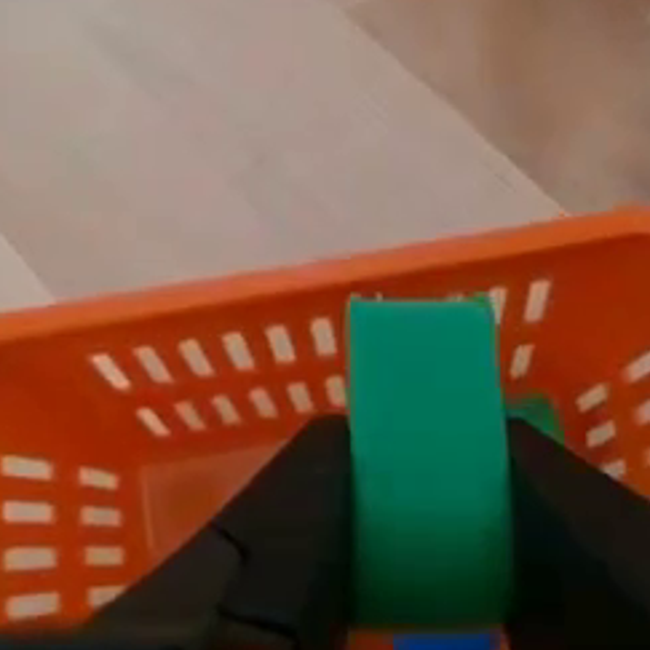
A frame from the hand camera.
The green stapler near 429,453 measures 17 millimeters across.
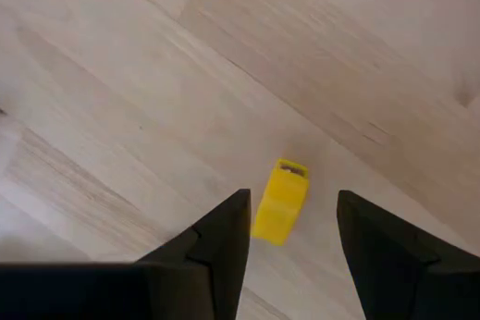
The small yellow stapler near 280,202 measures 17 millimeters across.
